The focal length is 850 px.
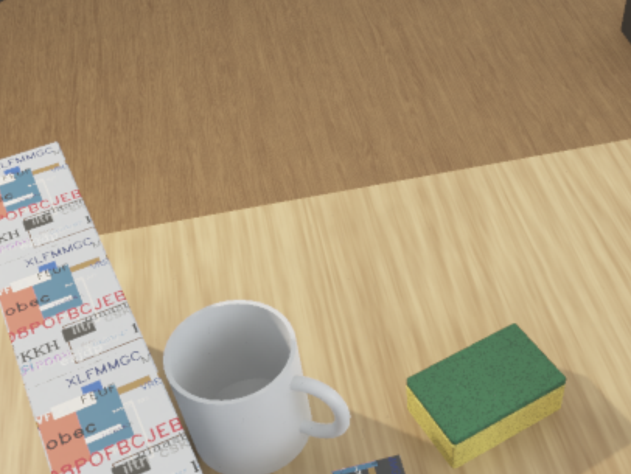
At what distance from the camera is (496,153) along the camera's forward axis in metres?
2.226

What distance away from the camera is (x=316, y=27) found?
8.960 ft

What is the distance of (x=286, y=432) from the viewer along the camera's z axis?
0.563m

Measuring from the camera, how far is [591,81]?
240.8cm

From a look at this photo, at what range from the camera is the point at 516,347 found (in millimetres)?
588

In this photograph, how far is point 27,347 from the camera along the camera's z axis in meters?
0.426

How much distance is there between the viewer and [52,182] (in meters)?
0.514

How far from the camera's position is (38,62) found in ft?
8.920

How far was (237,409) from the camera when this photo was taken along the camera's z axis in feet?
1.716
